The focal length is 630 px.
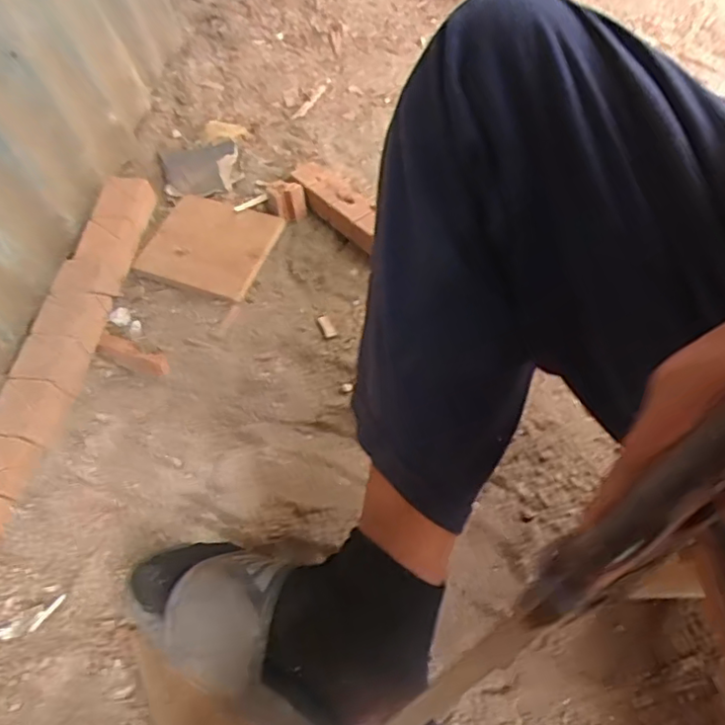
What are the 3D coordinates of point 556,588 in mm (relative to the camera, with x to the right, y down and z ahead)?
(79, 92, 256)

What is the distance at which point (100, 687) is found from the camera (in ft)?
1.618

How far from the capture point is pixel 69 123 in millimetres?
729

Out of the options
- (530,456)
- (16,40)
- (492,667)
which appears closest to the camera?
(492,667)

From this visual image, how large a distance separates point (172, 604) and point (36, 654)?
0.518 feet

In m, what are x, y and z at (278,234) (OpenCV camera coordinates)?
(-0.099, -0.150, 0.736)

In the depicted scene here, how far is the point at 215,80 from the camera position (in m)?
0.897

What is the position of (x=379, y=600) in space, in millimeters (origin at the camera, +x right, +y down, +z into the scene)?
(12, 158, 417)

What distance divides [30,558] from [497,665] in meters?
0.407

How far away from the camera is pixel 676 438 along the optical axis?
0.232 m

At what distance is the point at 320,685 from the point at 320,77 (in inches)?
30.91

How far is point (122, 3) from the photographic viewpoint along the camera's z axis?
2.683ft

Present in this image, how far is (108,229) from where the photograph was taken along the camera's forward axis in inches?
27.97

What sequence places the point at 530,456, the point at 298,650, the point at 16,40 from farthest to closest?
the point at 16,40
the point at 530,456
the point at 298,650

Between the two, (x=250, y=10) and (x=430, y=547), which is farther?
(x=250, y=10)

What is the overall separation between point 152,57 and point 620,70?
74.1 cm

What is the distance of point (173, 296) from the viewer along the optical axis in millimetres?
699

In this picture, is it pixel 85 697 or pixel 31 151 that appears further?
pixel 31 151

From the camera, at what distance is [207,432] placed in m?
0.619

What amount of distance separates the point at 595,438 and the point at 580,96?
0.318m

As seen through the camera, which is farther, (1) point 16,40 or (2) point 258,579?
(1) point 16,40

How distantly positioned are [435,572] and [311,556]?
15.2cm

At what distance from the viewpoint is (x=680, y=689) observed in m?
0.452
